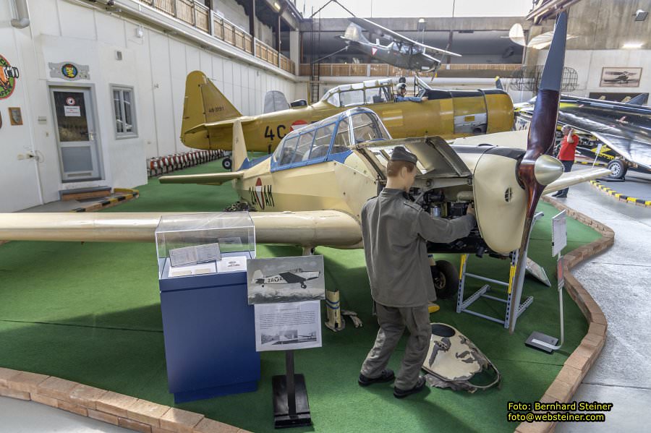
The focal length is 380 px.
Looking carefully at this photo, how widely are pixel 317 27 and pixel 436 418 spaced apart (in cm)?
3516

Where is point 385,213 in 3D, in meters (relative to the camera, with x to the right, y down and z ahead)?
(0.40, -0.02, 2.56)

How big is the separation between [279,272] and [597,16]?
31.0 m

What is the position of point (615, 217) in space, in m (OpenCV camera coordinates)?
(6.72, 0.03, 8.81)

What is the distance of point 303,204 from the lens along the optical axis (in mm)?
5148

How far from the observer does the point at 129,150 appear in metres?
10.7

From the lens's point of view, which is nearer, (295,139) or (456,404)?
(456,404)

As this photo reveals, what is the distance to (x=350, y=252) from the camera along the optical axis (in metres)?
6.28

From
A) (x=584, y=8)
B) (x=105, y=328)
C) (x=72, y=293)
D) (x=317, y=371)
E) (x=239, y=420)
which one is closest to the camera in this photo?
(x=239, y=420)

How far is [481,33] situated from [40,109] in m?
34.7

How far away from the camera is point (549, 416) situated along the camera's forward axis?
2613 mm

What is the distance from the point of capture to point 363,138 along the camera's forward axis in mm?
4738

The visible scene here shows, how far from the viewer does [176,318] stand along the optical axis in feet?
8.71

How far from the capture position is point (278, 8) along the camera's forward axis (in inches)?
1032

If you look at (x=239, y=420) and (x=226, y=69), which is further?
(x=226, y=69)

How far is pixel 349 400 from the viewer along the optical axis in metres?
2.85

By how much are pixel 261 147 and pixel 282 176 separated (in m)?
7.02

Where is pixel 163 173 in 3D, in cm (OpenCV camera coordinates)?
(-594, -159, 1390)

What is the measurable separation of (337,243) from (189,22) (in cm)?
1405

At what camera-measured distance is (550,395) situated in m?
2.81

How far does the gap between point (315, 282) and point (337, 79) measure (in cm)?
2953

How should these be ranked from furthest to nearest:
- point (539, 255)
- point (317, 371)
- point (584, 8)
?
point (584, 8)
point (539, 255)
point (317, 371)

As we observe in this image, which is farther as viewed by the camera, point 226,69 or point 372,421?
point 226,69
